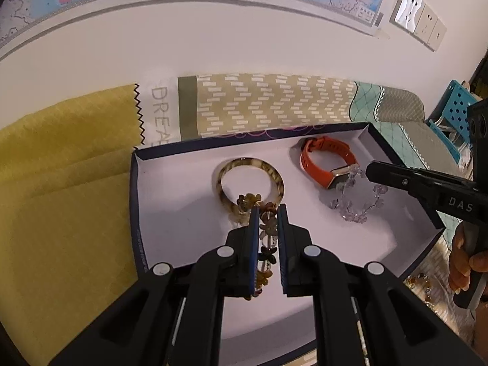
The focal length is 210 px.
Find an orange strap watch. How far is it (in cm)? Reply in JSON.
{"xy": [319, 148], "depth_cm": 24.4}
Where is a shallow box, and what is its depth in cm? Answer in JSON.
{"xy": [171, 198], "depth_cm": 16.4}
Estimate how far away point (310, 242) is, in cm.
8.6
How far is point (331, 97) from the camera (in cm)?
32.2
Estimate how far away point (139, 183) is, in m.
0.15
